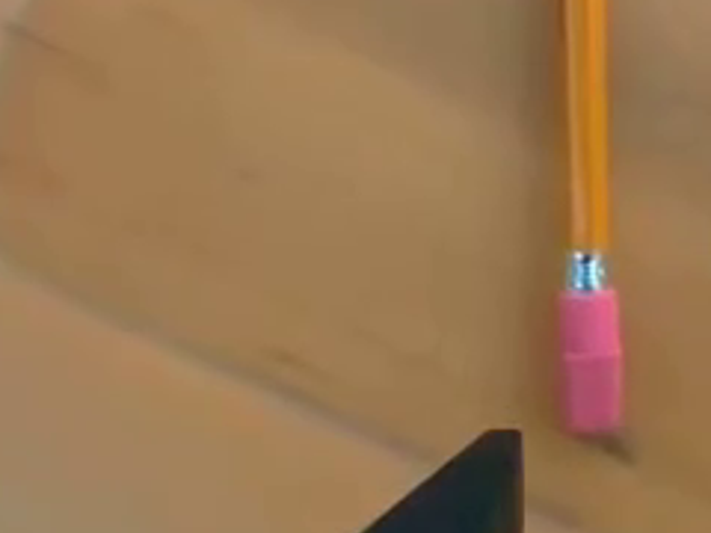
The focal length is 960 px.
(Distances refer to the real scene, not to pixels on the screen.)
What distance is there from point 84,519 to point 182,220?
59 mm

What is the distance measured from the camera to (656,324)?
0.550 ft

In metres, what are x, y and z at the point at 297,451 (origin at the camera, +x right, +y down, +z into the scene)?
(-0.010, 0.034, 0.181)

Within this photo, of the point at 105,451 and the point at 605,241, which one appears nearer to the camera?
the point at 605,241

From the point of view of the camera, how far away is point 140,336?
0.184 m

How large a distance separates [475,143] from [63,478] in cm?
9.7

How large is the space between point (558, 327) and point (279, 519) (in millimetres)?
63

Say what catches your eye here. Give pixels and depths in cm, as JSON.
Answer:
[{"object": "orange pencil", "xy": [579, 19], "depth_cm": 15.9}]

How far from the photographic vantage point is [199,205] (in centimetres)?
17.9

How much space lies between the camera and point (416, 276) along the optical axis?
17.4cm

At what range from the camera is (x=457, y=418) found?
176 mm

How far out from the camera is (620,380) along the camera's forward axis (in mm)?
163

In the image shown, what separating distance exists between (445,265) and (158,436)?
2.41 inches

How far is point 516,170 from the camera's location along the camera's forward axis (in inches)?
6.67

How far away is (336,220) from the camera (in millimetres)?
176

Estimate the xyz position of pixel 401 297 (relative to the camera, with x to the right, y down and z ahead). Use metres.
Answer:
(0.009, 0.006, 0.175)
